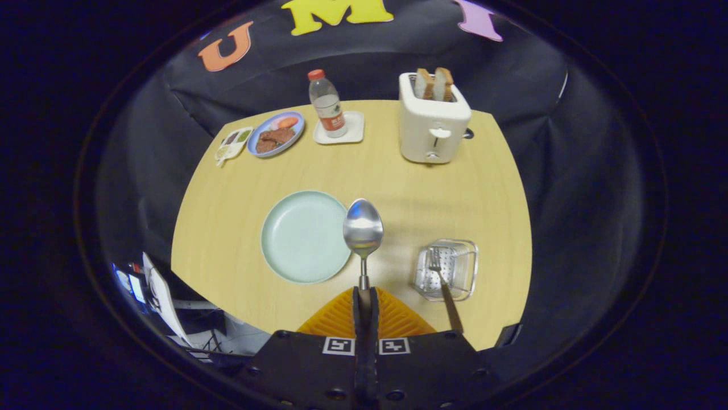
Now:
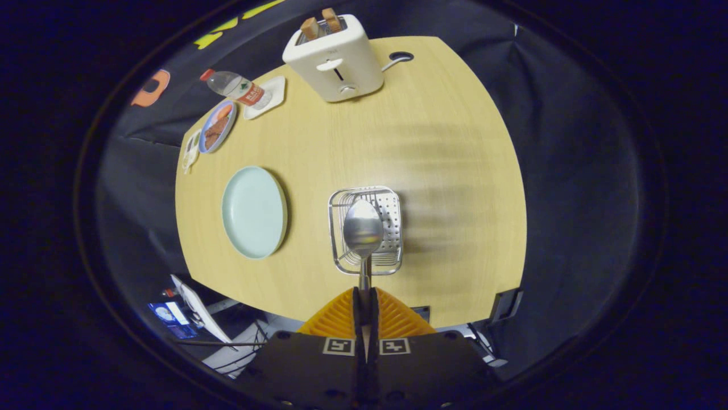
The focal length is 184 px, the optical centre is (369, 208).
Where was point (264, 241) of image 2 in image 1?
[307, 266]
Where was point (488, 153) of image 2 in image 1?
[512, 227]
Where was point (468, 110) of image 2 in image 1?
[505, 193]
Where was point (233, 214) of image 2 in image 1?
[274, 230]
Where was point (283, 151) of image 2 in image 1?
[355, 189]
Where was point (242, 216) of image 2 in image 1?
[285, 235]
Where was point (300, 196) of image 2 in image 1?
hidden
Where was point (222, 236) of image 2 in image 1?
[244, 246]
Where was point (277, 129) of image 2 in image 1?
[351, 166]
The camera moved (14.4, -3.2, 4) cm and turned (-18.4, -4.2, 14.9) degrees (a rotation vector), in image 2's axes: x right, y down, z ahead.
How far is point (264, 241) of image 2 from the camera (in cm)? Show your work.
Match in image 1: (307, 266)
Lens distortion: too large to triangulate
Estimated depth: about 33.2 cm
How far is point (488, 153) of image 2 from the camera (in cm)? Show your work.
Match in image 1: (512, 227)
Lens distortion: too large to triangulate
Estimated depth: about 25.1 cm
